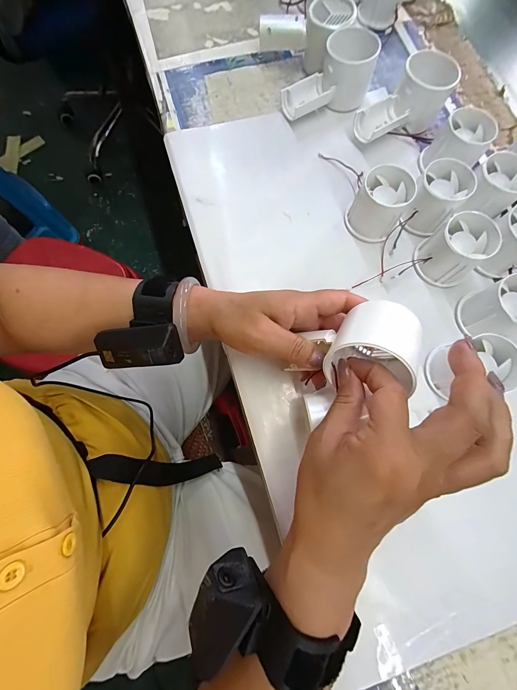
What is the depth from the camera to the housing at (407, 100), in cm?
33.2
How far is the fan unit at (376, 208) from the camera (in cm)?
30.4
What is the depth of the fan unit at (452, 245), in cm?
29.0
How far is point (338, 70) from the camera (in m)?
0.310
